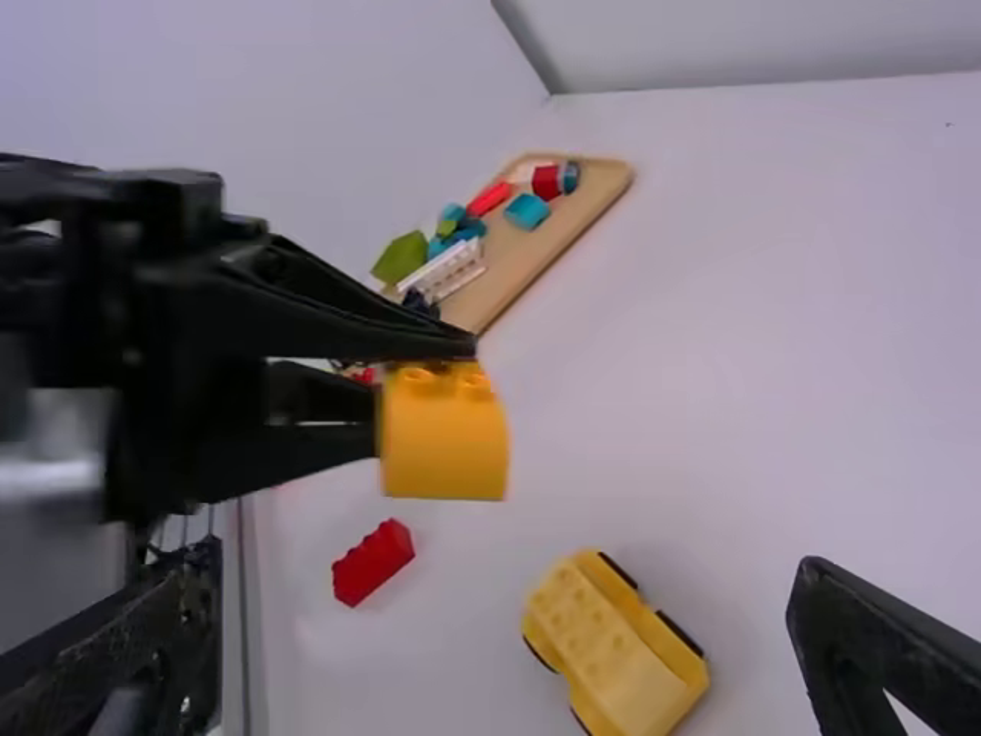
Tell me how much farther the gripper must advance to line up with the yellow block vehicle at (x=635, y=670). Reply in plain English. The fingertips would draw even with the yellow block vehicle at (x=635, y=670) after a forward move of 10cm.
Q: in the tool frame, how should the end effector translate to align with the yellow block vehicle at (x=635, y=670)? Reply in plain English. Aiming the tool tip at the yellow block vehicle at (x=635, y=670) without moving forward requires 6cm to the right and 15cm down.
